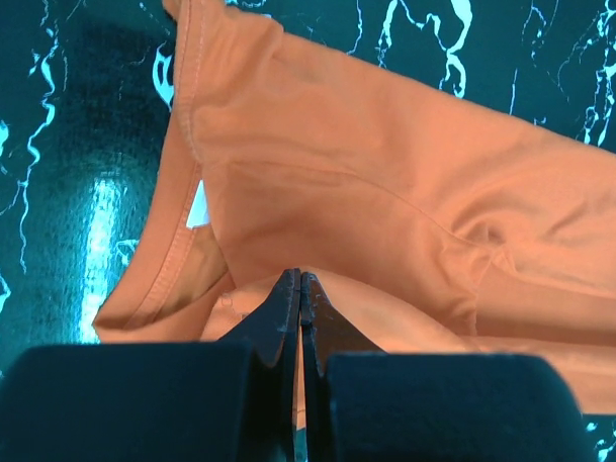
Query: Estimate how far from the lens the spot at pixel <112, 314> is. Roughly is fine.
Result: The depth of the spot at pixel <112, 314> is 22 centimetres.
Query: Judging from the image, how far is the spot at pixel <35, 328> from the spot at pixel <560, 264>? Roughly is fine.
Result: The distance from the spot at pixel <35, 328> to the spot at pixel <560, 264> is 37 centimetres.
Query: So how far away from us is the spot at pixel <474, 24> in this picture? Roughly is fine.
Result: In camera coordinates, the spot at pixel <474, 24> has a depth of 25 centimetres.
